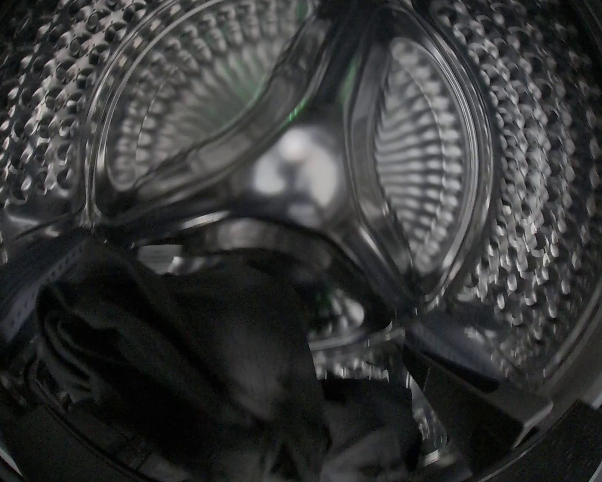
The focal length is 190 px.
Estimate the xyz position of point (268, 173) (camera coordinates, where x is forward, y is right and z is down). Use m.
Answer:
(0.157, -0.027, -0.056)

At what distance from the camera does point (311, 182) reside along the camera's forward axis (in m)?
0.161

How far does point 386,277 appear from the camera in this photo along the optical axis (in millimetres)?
220

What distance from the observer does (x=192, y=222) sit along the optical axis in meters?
0.173

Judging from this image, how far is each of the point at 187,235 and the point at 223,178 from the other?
71 millimetres

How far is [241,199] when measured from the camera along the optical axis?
0.543 feet

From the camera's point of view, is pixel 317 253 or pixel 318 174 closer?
pixel 318 174

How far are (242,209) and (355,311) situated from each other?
7.87 inches

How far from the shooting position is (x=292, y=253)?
0.610ft

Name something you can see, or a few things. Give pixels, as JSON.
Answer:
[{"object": "drum", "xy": [538, 153]}]

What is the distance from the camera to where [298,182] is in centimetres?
16.1

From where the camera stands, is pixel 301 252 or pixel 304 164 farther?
pixel 301 252

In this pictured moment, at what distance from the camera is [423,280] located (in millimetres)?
240

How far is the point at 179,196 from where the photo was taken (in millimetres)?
160

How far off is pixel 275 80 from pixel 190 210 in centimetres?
13.5

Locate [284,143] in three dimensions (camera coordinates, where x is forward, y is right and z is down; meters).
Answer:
(0.147, -0.013, -0.079)

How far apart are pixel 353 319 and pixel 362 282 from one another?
0.080 metres

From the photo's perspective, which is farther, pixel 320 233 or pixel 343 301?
pixel 343 301
